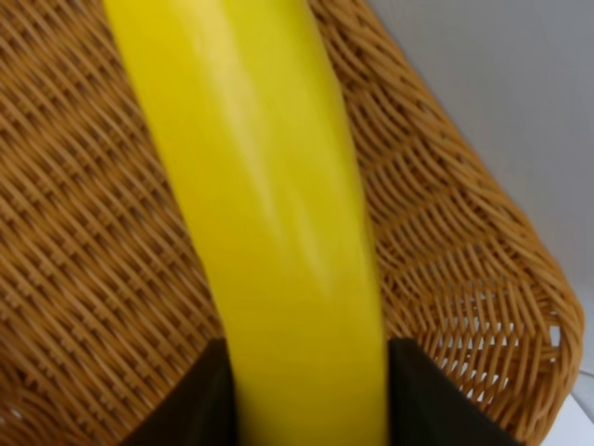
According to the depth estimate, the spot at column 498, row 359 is 22.6 centimetres from the camera.
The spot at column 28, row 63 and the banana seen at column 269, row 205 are 16.2 centimetres apart.
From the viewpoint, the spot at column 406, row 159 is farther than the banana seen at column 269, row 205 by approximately 12.8 centimetres.
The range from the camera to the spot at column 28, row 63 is 20.3 centimetres.
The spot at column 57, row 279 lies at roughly 20.4 centimetres from the camera.
